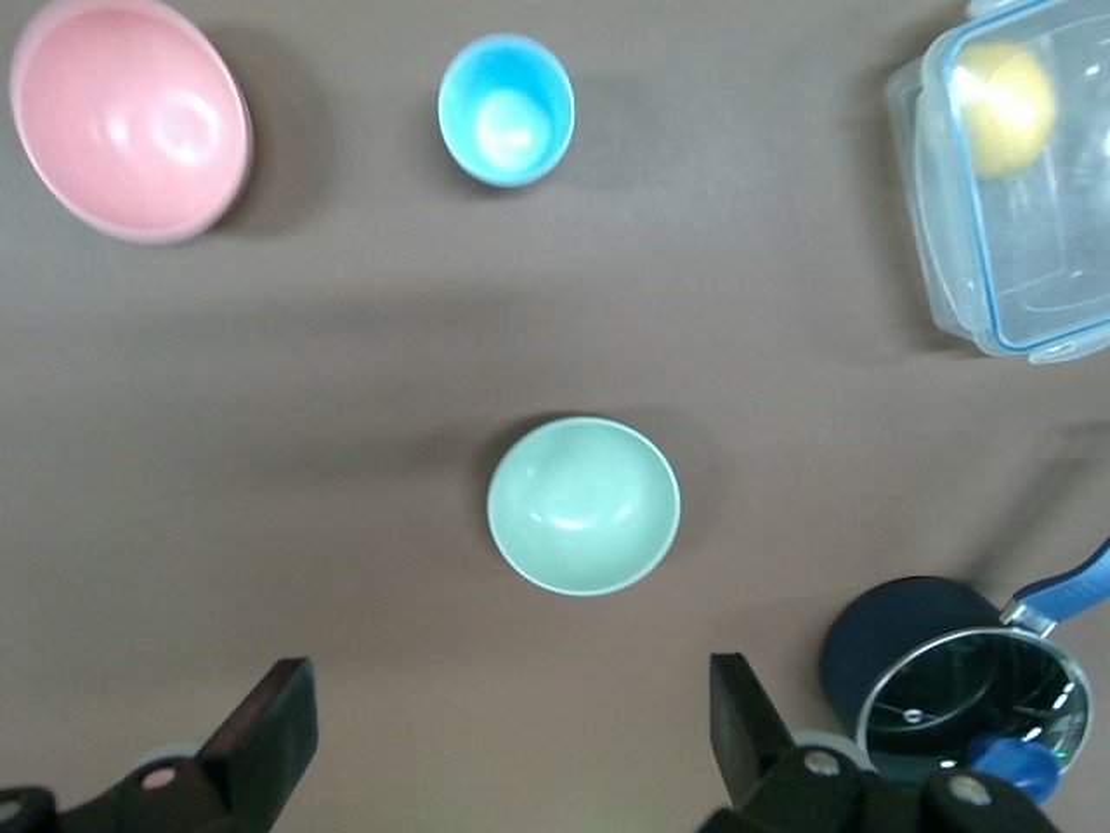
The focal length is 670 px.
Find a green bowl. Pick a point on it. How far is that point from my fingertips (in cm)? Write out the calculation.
Where the fingertips would meet: pixel (514, 663), depth ≈ 16.4 cm
Green bowl: pixel (583, 507), depth ≈ 52.2 cm
Forward = object depth − fingertip depth = 52.2 − 16.4 = 35.8 cm
Right of the fingertips ≈ 3.0 cm
Down from the fingertips ≈ 0.9 cm
Total distance = √(forward² + right² + down²) = √(35.8² + 3.0² + 0.9²) = 35.9 cm
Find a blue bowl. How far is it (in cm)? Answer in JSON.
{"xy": [507, 96], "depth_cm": 44.1}
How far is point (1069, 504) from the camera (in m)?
0.537
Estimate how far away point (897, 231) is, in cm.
47.5
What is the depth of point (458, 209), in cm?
46.4
